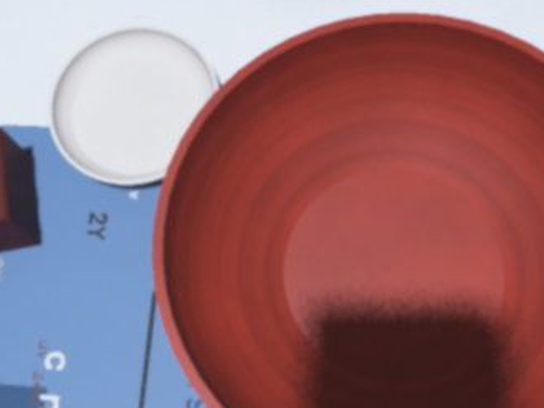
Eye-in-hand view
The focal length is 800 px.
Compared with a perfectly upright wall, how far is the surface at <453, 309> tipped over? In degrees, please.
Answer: 90 degrees
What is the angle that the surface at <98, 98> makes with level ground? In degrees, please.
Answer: 0 degrees
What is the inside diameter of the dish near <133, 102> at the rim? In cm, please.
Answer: 7.1 centimetres
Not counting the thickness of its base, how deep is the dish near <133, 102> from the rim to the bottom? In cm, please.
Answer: 0.9 centimetres
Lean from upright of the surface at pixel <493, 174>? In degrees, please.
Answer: 58 degrees
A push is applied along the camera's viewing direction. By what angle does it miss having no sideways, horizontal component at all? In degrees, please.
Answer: 18 degrees
